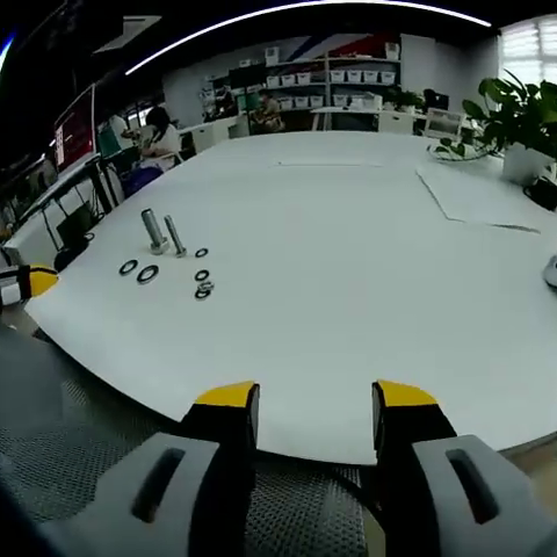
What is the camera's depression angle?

about 41°

